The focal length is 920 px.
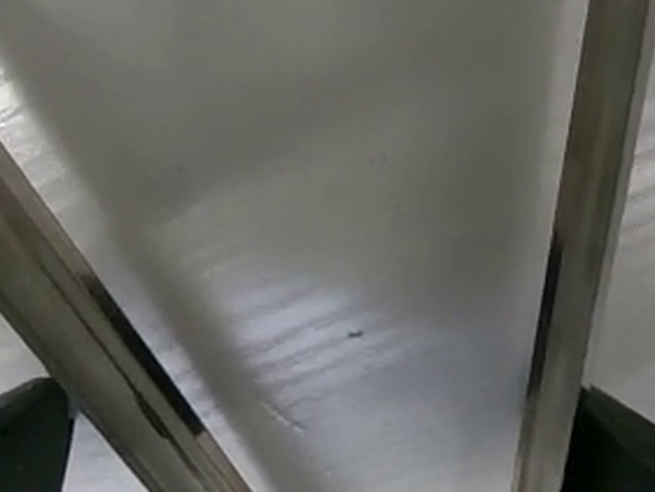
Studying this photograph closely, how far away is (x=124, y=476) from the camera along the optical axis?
0.157 metres

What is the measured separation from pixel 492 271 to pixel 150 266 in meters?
0.051

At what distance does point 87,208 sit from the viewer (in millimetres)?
132

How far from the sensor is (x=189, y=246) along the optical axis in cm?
13.5

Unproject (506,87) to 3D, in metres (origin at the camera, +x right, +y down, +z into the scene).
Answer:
(0.024, -0.021, 0.123)

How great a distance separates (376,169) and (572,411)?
0.177ft

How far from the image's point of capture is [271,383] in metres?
0.147

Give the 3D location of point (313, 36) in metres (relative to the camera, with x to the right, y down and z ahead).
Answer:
(-0.002, -0.027, 0.120)

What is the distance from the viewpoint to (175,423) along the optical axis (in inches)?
5.91

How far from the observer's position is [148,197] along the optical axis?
0.131 metres

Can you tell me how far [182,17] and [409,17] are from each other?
2.9 cm

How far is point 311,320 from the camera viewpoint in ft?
0.462

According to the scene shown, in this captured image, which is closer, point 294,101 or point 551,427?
point 294,101

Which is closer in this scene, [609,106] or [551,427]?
[609,106]

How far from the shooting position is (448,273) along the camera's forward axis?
0.448ft

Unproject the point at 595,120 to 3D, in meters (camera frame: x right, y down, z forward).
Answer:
(0.037, -0.017, 0.125)

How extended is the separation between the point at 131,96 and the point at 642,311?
8.2 centimetres

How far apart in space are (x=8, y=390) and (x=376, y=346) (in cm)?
5.6

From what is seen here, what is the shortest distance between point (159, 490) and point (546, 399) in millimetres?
68

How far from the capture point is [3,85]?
12.3cm
